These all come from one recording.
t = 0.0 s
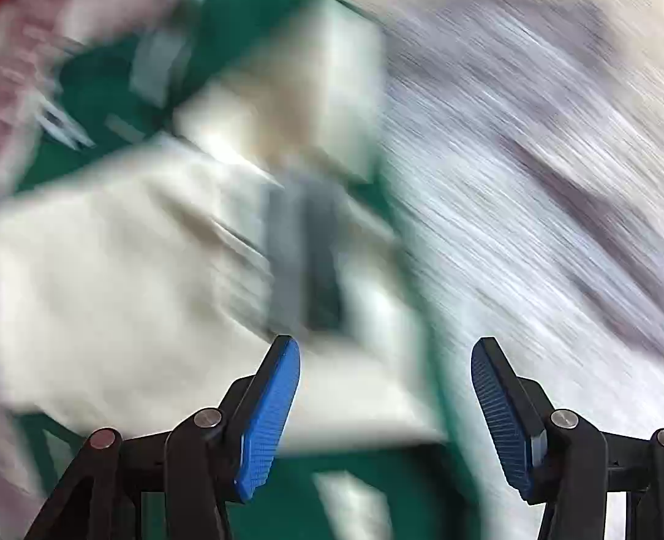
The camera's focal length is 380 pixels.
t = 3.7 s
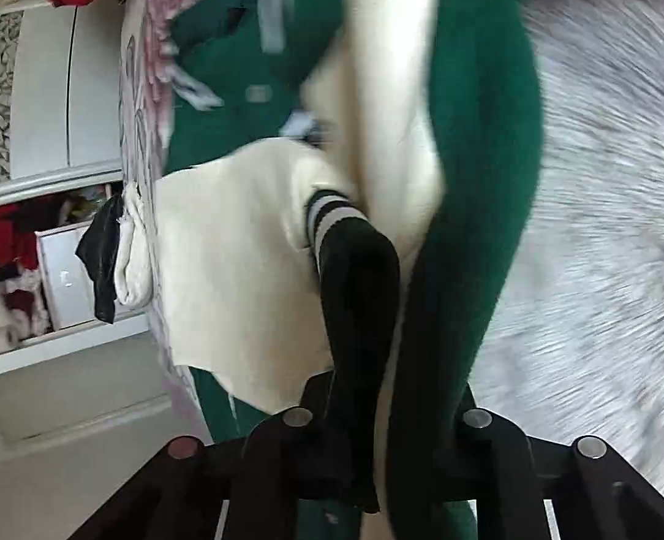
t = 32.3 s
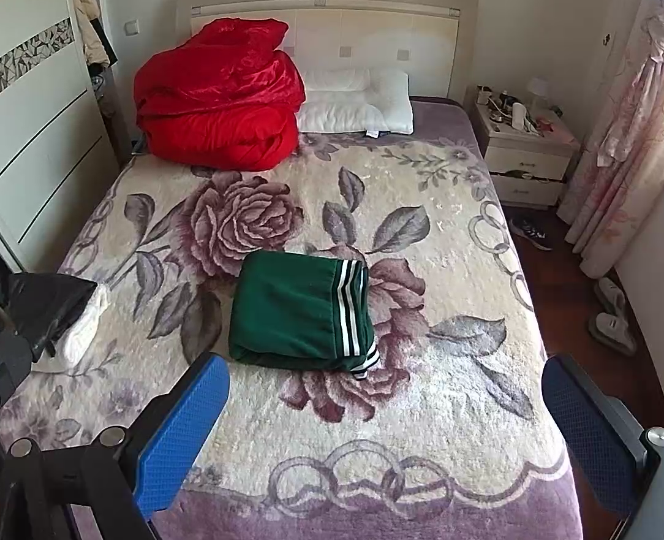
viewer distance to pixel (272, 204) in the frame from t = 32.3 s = 1.371 m
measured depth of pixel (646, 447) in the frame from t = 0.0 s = 0.056 m
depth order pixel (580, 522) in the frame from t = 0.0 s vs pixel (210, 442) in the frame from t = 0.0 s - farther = Pixel (210, 442) in the frame from t = 0.0 s
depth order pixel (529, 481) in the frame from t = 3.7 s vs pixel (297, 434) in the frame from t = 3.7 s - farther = Pixel (297, 434) in the frame from t = 3.7 s
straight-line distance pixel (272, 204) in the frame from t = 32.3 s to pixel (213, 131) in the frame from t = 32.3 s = 0.376 m
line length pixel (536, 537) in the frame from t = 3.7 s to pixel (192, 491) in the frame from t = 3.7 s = 0.065 m
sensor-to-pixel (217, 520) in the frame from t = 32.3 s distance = 0.695 m
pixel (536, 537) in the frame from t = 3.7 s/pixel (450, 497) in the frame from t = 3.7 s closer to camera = Pixel (536, 537) in the frame from t = 3.7 s
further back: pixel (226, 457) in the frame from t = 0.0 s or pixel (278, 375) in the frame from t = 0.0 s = Pixel (278, 375) in the frame from t = 0.0 s
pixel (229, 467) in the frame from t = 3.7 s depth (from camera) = 0.073 m
